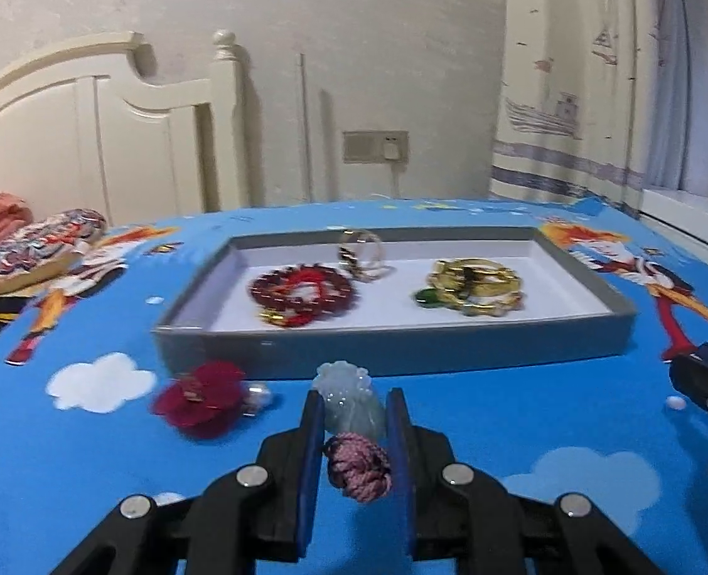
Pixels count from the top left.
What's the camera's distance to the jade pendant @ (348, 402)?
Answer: 11cm
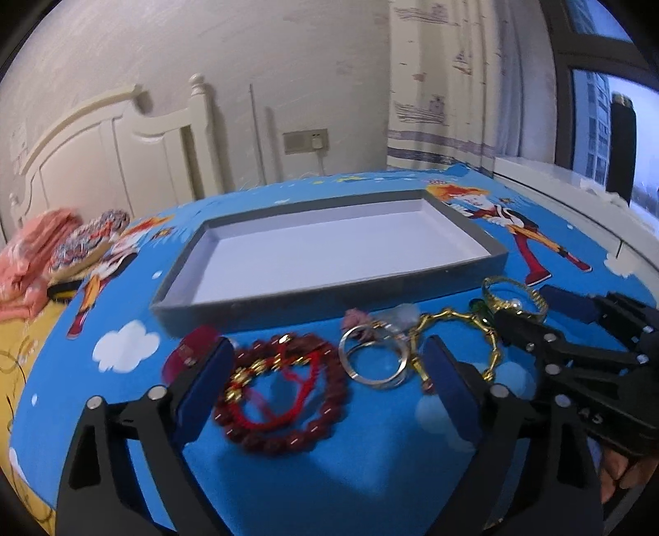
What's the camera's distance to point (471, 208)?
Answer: 35cm
